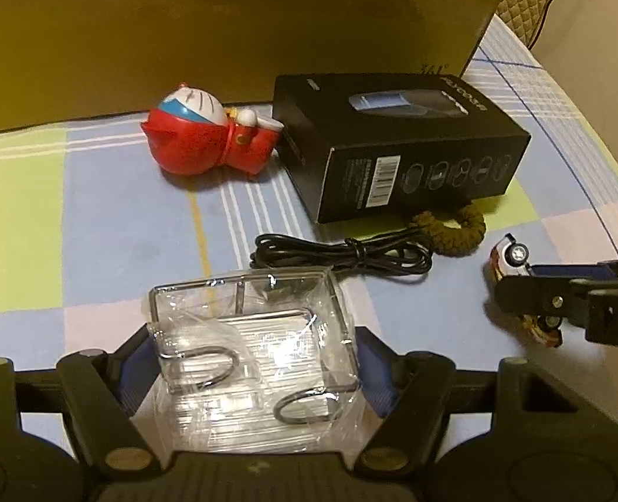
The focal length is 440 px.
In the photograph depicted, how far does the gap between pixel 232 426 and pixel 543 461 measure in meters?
0.104

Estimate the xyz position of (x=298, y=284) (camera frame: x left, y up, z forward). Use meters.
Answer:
(0.004, -0.012, 0.158)

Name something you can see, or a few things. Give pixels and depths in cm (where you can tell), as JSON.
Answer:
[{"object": "big cardboard box", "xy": [211, 27], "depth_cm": 20.2}, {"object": "coiled black cable", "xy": [346, 258]}, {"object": "black product box", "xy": [404, 150], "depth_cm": 19.3}, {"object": "clear plastic box", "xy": [255, 349]}]

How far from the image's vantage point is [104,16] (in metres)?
0.175

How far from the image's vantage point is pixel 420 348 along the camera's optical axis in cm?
20.7

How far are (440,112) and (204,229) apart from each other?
13.6 centimetres

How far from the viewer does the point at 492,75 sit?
356 mm

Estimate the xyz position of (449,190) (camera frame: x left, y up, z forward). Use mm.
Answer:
(-75, 31, 224)

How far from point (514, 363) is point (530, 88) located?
369mm

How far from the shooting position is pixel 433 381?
3.52 inches

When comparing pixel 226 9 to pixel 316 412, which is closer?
pixel 316 412

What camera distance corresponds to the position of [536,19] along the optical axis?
0.805 metres

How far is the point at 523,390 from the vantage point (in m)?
0.084

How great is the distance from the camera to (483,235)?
0.779 feet

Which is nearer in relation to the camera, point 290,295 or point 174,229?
point 290,295

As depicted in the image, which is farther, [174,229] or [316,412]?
[174,229]

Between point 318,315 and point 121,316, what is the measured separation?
91 mm

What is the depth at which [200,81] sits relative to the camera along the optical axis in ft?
0.765
